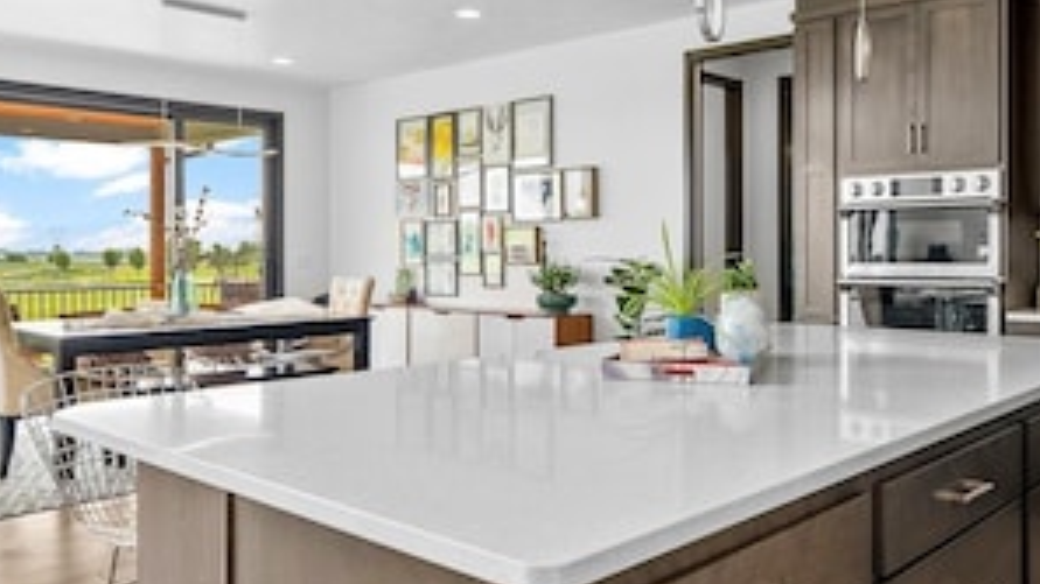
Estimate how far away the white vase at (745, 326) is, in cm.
213.7
